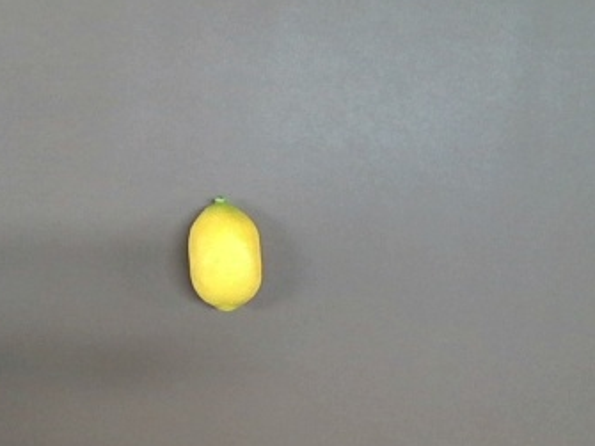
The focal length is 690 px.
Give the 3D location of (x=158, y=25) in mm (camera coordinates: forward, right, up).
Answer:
(575, -115, 162)

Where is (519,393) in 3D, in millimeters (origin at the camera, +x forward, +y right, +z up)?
(626, 195, -153)

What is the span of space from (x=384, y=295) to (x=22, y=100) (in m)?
0.353

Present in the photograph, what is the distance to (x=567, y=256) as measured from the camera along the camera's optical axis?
618 mm

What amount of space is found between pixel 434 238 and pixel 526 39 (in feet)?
0.573

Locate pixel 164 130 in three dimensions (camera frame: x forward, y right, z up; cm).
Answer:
(58.2, -11.3, 7.7)

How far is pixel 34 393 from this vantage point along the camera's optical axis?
59.1 centimetres

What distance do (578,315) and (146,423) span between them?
15.43 inches

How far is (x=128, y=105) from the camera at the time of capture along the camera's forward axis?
22.76 inches

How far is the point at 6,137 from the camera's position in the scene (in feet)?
1.874

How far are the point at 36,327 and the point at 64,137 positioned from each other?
6.69 inches

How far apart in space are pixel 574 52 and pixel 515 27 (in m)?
0.052

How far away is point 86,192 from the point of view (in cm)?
58.1

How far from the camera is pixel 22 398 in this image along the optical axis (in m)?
0.590

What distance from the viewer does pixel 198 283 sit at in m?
0.551

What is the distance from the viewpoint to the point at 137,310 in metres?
0.593

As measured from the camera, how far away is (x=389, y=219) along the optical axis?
604 mm

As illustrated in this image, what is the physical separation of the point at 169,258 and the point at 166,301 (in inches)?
1.50
